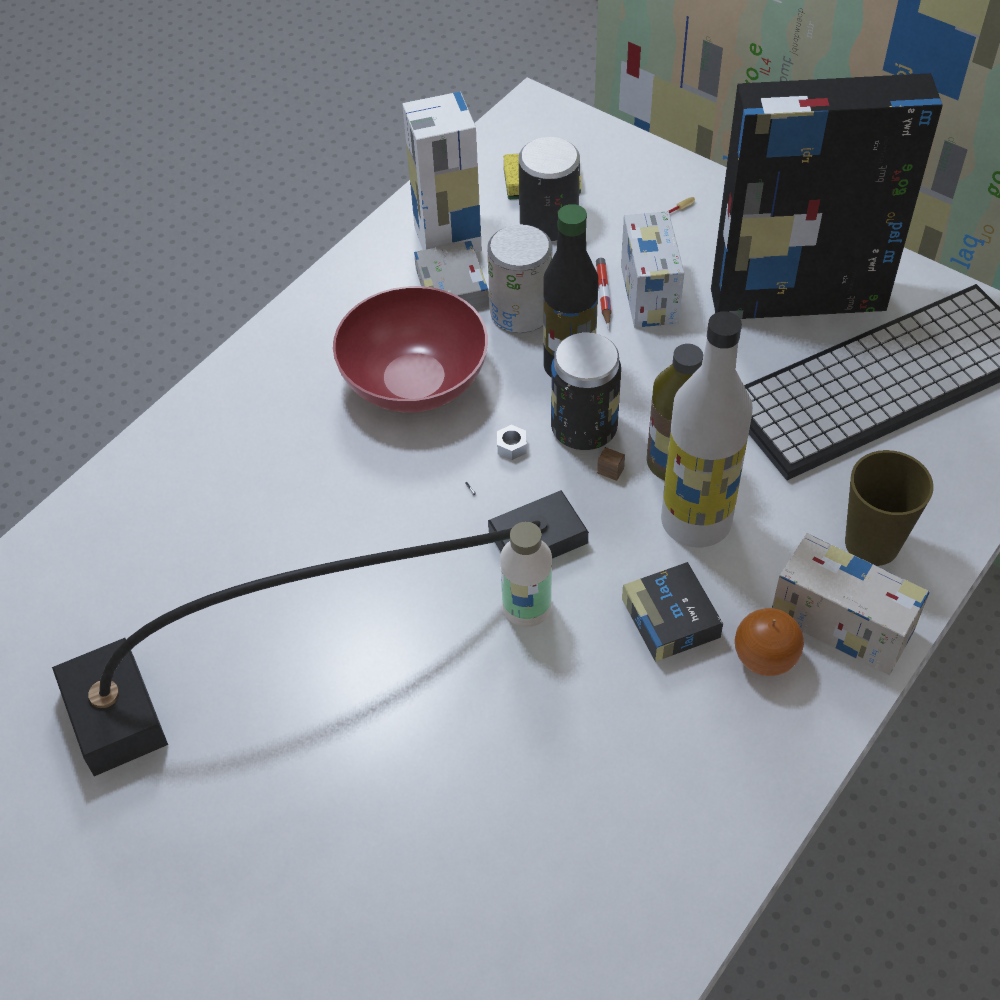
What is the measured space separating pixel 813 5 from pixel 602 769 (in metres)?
1.05

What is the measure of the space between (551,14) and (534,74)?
0.22 metres

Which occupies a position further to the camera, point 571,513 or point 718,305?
point 718,305

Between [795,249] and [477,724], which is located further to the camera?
[795,249]

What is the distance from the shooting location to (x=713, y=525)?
149.0 cm

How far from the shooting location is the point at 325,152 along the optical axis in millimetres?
3013

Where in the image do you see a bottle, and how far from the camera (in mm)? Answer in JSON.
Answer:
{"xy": [707, 442], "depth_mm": 1378}

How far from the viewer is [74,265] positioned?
2.83m

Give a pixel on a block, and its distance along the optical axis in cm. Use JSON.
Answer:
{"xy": [611, 463], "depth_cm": 155.5}

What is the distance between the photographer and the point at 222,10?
10.871 feet

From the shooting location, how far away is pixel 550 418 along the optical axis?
162.8cm

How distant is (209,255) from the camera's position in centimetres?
284.0

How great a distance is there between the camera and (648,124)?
217.7 cm

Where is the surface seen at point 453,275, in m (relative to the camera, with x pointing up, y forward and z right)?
(0.268, 1.724, -0.056)

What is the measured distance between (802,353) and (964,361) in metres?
0.18

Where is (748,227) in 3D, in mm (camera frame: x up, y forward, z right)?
(300, 1592, 274)

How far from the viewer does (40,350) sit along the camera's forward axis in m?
2.70

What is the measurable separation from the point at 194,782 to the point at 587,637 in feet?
1.34

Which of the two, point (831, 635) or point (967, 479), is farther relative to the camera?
point (967, 479)
